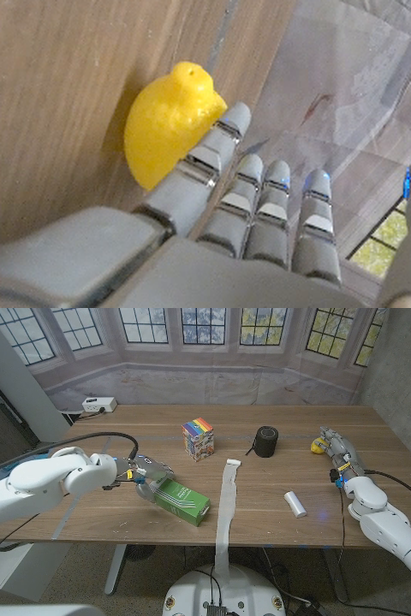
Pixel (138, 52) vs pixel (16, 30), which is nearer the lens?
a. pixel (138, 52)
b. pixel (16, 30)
b. pixel (16, 30)
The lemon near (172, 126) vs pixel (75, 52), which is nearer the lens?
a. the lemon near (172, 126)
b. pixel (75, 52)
b. pixel (75, 52)
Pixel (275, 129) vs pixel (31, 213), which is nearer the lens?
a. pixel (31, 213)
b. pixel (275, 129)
a. pixel (31, 213)
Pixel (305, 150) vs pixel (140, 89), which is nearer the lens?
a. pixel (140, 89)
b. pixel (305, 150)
a. pixel (140, 89)
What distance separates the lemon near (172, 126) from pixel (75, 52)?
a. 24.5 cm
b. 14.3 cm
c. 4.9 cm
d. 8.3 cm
c. 4.9 cm
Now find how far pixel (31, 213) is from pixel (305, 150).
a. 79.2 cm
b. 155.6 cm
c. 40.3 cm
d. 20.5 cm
c. 40.3 cm
